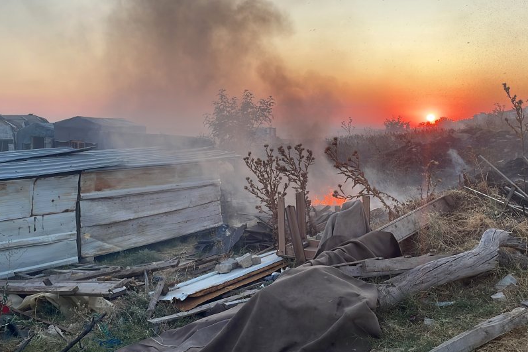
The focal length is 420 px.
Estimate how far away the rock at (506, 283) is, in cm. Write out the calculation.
Edge pixels: (494, 287), (516, 279)
Real size: about 28.9 cm
Size in pixels = sqrt((516 - 494)^2 + (287 - 279)^2) = 23 px
Distance = focal length * real size / size in pixels = 420 * 28.9 / 23 = 527.7 cm
